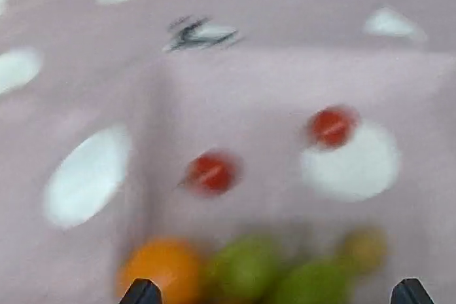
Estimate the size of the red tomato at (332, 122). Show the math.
Physical span ≈ 3.2 cm
Opposite edges: (322, 146), (340, 107)
Span in the image = √((340 − 322)² + (146 − 107)²) = 43 px
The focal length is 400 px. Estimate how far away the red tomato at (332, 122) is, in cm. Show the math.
Depth = focal length × physical span / span in the image = 400 × 3.2 / 43 = 29.8 cm
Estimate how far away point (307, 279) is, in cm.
19.6
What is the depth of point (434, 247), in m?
0.24
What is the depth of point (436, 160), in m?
0.28
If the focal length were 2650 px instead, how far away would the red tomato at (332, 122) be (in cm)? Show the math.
Depth = focal length × physical span / span in the image = 2650 × 3.2 / 43 = 197.2 cm
